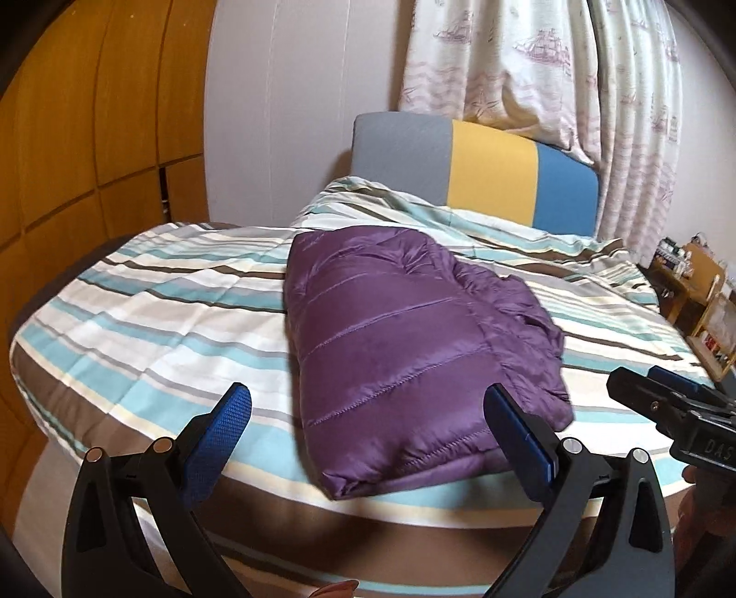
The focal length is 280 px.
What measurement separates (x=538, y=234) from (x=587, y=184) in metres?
0.411

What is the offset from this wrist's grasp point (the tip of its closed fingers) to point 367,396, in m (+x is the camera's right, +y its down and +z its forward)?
(0.000, 0.025, 0.058)

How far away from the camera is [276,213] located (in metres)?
1.475

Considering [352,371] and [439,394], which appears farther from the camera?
[352,371]

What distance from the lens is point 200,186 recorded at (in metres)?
1.346

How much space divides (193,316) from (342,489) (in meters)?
0.307

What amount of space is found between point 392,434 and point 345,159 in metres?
1.378

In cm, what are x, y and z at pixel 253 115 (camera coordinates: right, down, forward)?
(-60.4, -102.3, 116.3)

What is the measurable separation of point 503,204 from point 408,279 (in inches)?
37.05

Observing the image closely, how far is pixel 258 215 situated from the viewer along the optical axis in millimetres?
1492

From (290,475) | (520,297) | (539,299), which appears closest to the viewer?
(290,475)

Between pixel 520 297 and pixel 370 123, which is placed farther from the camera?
pixel 370 123

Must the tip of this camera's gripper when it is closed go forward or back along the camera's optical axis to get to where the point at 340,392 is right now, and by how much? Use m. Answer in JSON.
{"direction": "forward", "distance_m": 0.064}

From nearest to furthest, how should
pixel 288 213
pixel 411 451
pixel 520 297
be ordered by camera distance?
pixel 411 451 < pixel 520 297 < pixel 288 213

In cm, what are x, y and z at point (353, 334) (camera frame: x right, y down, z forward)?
(-1.2, 2.0, 22.5)

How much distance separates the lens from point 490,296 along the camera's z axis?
0.922ft

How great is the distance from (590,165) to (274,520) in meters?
1.587

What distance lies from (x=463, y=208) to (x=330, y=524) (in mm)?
1079

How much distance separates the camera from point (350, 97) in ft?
3.552

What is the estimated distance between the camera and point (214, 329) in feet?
1.063

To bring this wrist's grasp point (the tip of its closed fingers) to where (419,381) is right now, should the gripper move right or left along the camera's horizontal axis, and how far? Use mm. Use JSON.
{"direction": "right", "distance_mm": 36}

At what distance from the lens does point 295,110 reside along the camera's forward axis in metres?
1.143

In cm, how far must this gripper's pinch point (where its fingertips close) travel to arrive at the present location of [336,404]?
7.1

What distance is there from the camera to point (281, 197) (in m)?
1.418

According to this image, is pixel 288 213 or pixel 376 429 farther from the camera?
pixel 288 213

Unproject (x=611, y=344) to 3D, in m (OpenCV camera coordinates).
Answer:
(0.440, 0.065, 0.372)

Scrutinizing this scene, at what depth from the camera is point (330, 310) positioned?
9.90 inches
